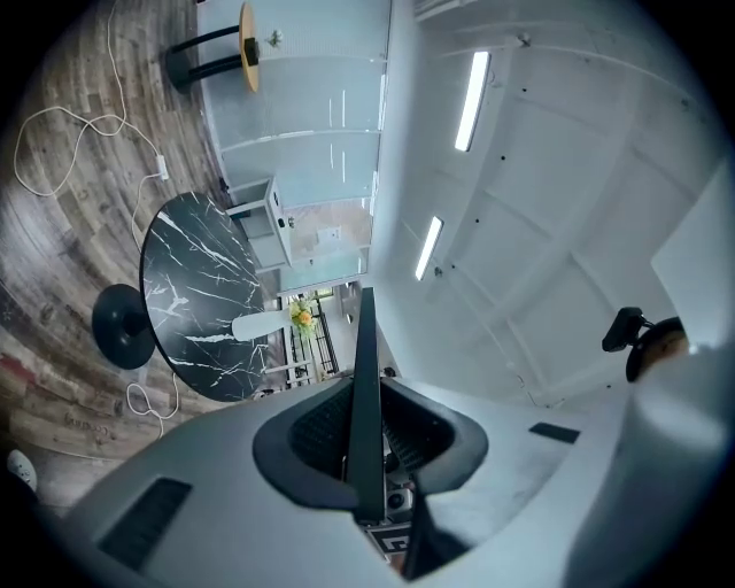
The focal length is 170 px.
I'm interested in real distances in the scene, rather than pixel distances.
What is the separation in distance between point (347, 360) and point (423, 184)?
234.28 inches

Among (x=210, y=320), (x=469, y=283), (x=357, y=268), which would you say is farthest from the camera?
(x=357, y=268)

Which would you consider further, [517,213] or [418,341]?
[418,341]

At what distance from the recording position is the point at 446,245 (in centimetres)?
317.4

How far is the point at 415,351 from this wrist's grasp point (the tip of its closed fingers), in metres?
3.777

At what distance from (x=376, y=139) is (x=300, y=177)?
1328 mm

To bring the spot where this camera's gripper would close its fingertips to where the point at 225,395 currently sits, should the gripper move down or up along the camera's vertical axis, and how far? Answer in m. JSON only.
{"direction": "down", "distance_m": 0.256}

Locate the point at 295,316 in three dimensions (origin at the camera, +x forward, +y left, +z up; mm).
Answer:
(630, 268, -87)

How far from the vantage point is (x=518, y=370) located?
2254 mm

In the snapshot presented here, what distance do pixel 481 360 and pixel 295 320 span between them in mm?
3766

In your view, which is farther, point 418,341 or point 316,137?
point 418,341

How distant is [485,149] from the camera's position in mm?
1768

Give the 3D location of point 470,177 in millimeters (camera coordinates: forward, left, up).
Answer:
(2201, -1652, 1850)

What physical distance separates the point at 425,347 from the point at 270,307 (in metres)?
3.410

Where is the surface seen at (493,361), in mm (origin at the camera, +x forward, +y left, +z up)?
(2764, -2437, -1298)

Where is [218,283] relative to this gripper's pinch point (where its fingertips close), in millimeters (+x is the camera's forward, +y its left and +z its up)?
(420, 556, 93)

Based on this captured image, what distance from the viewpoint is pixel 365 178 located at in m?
2.649

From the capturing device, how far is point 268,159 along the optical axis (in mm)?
1909

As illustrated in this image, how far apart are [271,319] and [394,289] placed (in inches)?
160.50

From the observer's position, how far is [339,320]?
7.466m

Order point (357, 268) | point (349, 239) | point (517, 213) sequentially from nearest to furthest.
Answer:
point (517, 213) < point (349, 239) < point (357, 268)

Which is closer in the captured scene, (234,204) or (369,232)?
(234,204)

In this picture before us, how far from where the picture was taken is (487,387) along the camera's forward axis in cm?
288.4

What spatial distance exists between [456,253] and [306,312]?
339.9 centimetres

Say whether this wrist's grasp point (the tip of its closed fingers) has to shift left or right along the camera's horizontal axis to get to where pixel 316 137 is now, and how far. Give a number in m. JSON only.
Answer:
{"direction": "left", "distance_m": 0.715}

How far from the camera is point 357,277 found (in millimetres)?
4503

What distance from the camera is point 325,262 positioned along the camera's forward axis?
12.517 ft
